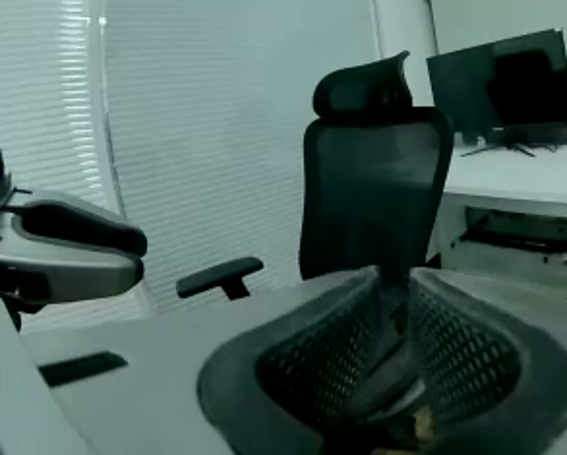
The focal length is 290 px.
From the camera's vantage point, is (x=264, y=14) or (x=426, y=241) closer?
(x=426, y=241)

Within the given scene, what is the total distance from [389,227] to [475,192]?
30.3 cm

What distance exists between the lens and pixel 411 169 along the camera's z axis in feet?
2.054

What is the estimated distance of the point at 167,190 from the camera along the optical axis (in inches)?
39.84

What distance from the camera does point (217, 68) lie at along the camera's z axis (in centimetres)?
97.1

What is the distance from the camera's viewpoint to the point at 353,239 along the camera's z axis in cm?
80.8

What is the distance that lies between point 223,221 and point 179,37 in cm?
64.9

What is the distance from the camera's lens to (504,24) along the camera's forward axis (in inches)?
37.22

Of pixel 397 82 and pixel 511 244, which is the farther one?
pixel 511 244

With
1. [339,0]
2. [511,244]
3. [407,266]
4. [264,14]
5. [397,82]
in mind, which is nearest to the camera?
[397,82]

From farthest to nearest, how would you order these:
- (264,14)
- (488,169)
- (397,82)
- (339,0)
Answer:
(339,0)
(264,14)
(488,169)
(397,82)

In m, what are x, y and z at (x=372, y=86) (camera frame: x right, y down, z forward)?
(0.229, -0.378, 0.710)

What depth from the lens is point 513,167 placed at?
78.2cm

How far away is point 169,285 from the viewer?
1.084 meters

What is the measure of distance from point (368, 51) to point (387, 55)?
0.138m

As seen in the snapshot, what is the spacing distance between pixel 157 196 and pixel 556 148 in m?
1.498

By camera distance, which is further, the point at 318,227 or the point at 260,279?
the point at 260,279

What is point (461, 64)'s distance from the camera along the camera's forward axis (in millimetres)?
959

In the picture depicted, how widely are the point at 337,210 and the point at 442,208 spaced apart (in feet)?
3.542

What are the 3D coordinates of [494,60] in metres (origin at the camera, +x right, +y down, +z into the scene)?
(0.820, -0.628, 0.822)

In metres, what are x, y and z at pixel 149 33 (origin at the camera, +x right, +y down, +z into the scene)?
(-0.484, -0.575, 0.846)

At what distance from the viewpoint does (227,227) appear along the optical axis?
1.132 meters

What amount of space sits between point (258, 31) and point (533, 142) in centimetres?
128.2
